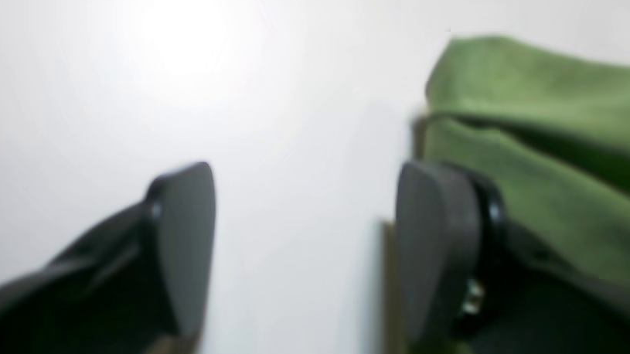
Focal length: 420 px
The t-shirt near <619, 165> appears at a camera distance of 14 cm.
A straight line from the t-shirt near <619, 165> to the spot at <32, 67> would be 19 cm long.
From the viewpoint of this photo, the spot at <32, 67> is 12 cm away.
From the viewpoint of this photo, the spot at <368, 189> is 13 cm away.
